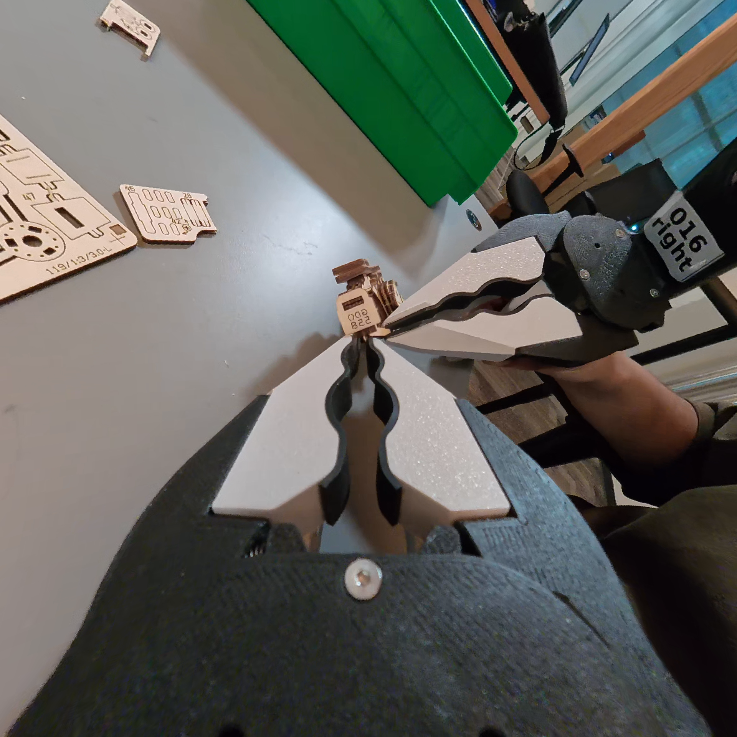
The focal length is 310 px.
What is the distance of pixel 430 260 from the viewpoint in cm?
30.2

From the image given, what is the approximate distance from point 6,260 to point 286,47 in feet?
1.009

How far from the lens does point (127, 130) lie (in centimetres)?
14.9

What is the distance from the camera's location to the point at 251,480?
7.0cm

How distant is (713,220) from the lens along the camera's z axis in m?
0.140

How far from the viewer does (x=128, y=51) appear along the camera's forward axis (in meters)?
0.167

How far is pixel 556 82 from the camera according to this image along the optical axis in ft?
3.721

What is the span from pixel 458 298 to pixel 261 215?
125 mm

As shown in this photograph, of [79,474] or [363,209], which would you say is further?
[363,209]

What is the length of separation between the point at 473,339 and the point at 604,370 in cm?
14.7

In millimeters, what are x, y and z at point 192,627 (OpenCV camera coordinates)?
(-25, 38, 45)

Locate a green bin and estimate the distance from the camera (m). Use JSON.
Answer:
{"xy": [399, 91], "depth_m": 0.274}

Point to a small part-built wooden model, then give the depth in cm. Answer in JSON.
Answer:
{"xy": [364, 304], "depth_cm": 14.9}

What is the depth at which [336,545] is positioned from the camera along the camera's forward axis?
5.49 inches

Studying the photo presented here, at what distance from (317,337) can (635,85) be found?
636.1cm

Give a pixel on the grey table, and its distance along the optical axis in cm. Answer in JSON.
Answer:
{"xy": [191, 359], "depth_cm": 13.0}

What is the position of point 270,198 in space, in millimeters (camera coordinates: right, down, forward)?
(-62, -107, 194)

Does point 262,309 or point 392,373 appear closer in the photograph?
point 392,373

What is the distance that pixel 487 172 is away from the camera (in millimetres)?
300

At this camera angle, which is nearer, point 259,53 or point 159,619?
point 159,619
